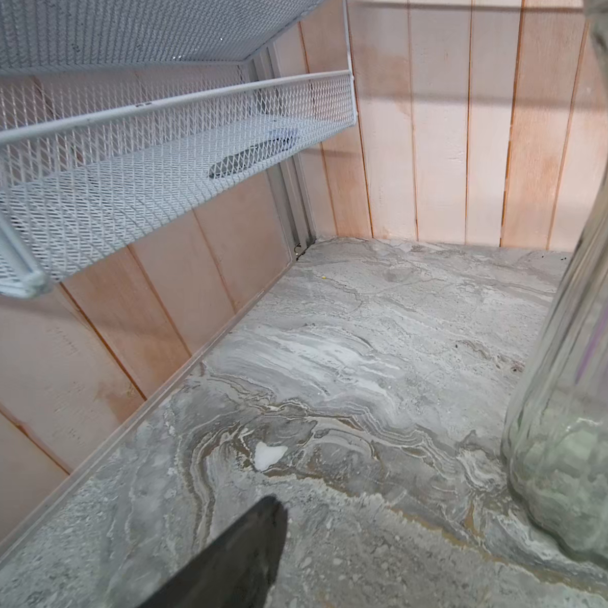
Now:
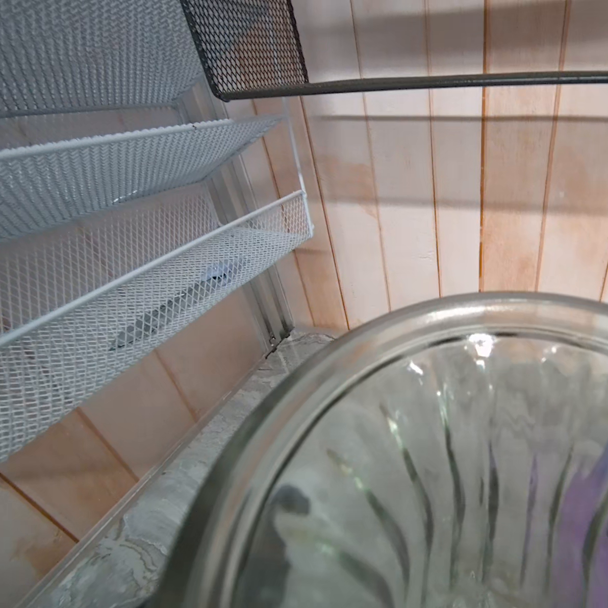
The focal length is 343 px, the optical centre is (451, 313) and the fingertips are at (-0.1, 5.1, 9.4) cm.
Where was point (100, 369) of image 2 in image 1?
[196, 191]
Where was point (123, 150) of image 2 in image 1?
out of view
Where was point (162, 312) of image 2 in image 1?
[243, 157]
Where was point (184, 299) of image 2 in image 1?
[258, 151]
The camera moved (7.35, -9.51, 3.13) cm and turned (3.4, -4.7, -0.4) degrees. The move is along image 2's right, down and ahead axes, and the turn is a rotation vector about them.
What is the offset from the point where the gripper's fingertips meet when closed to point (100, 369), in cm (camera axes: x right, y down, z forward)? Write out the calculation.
Same point in image 1: (196, 191)
Lens distortion: small, but non-square pixels can throw off triangulation
Estimated depth ≈ 20.0 cm
Right of the camera ≈ -20.5 cm
Down from the camera ≈ 3.0 cm
From the fingertips = (right, down, depth) − fingertips = (-20.5, 3.0, 20.0) − (-0.1, 5.1, 9.4) = (-20.4, -2.1, 10.6) cm
Between the fingers? no
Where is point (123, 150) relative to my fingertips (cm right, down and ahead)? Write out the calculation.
Same point in image 1: out of view, so can't triangulate
Estimated depth ≈ 19.6 cm
Right of the camera ≈ -18.7 cm
Down from the camera ≈ -8.8 cm
From the fingertips = (right, down, depth) − fingertips = (-18.7, -8.8, 19.6) − (-0.1, 5.1, 9.4) = (-18.6, -13.9, 10.2) cm
Between the fingers? no
